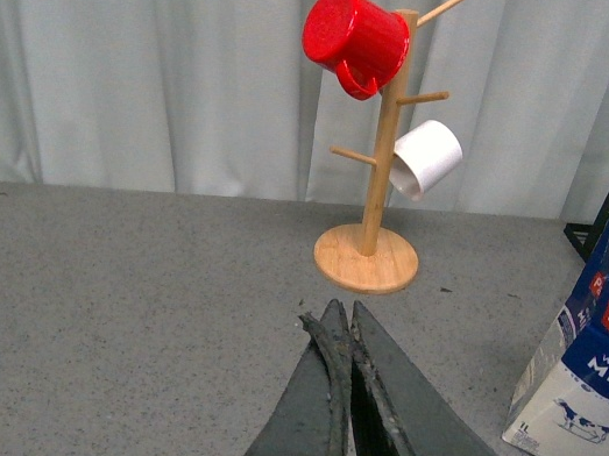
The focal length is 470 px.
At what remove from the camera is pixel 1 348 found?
1.419ft

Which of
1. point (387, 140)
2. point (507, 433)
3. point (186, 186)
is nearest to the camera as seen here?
point (507, 433)

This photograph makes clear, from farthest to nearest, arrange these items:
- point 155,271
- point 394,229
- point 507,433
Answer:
1. point 394,229
2. point 155,271
3. point 507,433

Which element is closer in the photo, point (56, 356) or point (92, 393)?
point (92, 393)

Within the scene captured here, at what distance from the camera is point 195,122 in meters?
0.656

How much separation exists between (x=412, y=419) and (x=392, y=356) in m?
0.015

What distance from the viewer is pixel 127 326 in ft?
1.538

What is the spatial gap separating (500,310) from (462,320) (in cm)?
5.4

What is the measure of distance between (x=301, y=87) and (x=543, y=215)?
0.421 m

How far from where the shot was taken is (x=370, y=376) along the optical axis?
7.7 centimetres

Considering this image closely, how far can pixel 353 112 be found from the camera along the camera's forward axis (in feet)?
2.003

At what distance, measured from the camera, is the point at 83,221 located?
619mm

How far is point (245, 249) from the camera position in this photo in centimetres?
59.2

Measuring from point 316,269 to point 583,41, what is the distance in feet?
1.424

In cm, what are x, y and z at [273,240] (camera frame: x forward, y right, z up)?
(61.4, -4.2, -1.6)

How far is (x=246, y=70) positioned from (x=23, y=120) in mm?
335

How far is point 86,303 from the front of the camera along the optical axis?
492 millimetres

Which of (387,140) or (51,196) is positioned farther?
(51,196)

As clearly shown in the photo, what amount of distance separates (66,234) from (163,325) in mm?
220

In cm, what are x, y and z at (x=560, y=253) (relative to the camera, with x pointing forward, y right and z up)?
(63.9, 35.1, -3.4)

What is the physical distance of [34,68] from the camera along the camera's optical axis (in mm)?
607

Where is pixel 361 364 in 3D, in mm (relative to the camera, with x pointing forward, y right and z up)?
(80, 10, -24)

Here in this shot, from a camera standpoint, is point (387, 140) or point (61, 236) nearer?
point (387, 140)
